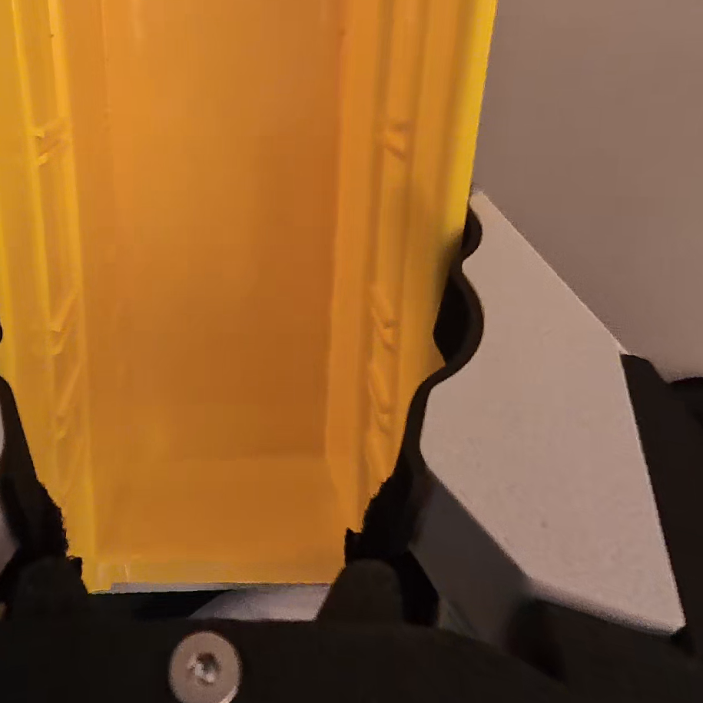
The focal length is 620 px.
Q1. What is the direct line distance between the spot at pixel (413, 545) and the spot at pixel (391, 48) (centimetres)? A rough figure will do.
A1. They're about 12 cm apart.

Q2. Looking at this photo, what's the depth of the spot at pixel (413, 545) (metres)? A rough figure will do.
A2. Depth: 0.08 m.

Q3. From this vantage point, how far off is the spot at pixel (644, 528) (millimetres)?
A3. It's about 76 mm away.

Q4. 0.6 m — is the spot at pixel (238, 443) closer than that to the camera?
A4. Yes

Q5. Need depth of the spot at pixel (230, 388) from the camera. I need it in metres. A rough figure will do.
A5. 0.24 m or so.

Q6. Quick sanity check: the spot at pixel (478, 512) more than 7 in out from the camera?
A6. No

